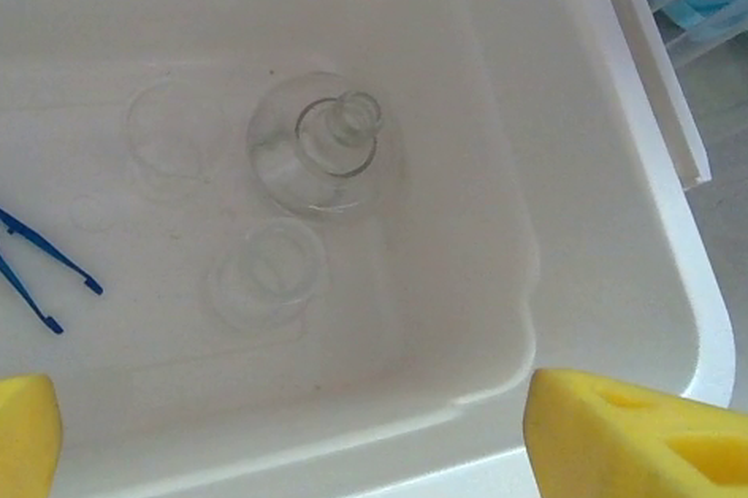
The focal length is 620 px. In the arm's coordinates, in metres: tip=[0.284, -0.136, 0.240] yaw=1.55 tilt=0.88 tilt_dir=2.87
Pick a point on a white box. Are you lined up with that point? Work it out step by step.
White box: at (655, 80)
Spot straight below the gripper: (151, 417)
Gap right in the image ≈ 0.149 m
Gap up in the image ≈ 0.106 m
Image right, in the arm's axes = (cos(yaw), sin(yaw)) = (cos(1.55), sin(1.55)) = (0.021, 1.000)
Image up, in the arm's axes = (-sin(yaw), cos(yaw)) = (-1.000, 0.021)
Move = gap right * image right + gap up * image up = 0.149 * (0.021, 1.000) + 0.106 * (-1.000, 0.021) = (-0.103, 0.151) m
Target = tip + move = (0.284, -0.136) + (-0.103, 0.151) = (0.181, 0.015) m
Length of the move = sqrt((-0.103)^2 + 0.151^2) = 0.183 m
Lined up (within 0.02 m)? 0.183 >= 0.02, so no
